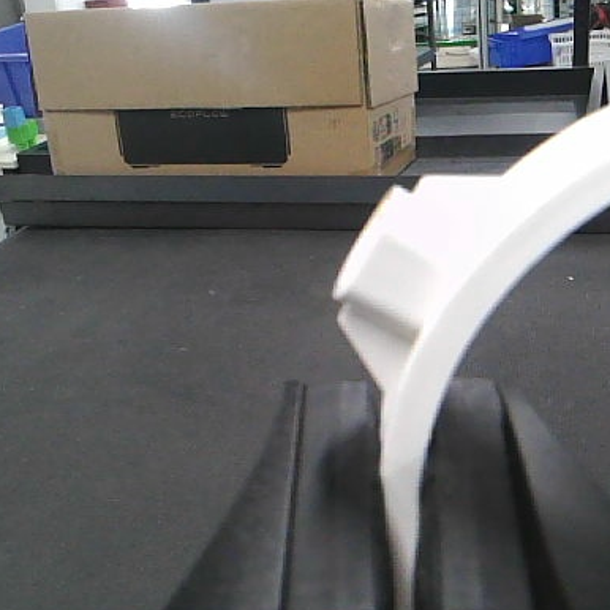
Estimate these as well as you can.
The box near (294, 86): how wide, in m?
About 0.217 meters.
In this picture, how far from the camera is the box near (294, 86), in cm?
About 97.3 centimeters.
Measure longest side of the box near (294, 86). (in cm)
About 51.1 centimeters.
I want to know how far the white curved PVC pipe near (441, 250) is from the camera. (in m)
About 0.092 meters.
